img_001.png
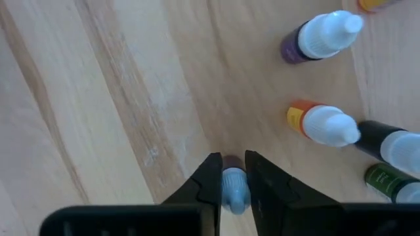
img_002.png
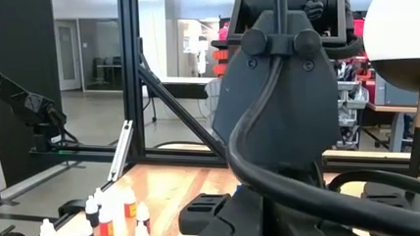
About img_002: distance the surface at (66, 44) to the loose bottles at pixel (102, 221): 523.2 cm.
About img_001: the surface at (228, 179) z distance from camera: 9.4 cm.
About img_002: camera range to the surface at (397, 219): 5.9 cm.
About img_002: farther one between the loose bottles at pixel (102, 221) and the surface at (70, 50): The surface at (70, 50).
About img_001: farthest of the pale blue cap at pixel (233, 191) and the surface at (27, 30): The surface at (27, 30).
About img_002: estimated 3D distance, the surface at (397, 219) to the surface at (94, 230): 49.2 cm.
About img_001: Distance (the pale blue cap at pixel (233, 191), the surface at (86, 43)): 11.2 cm.
